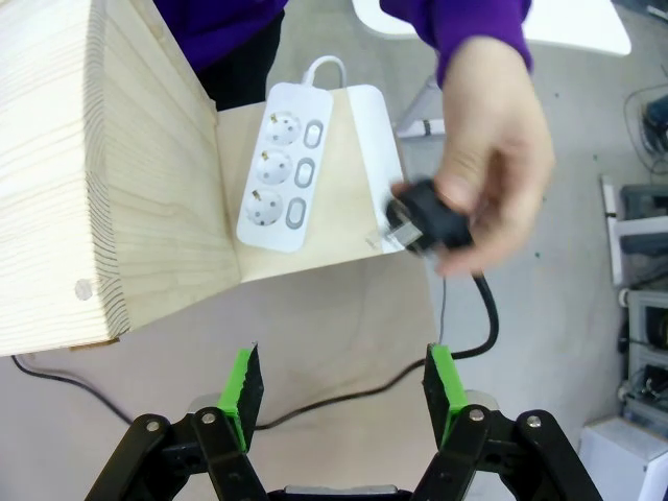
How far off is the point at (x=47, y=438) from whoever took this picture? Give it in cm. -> 43.1
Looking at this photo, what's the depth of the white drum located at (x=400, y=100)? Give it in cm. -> not in frame
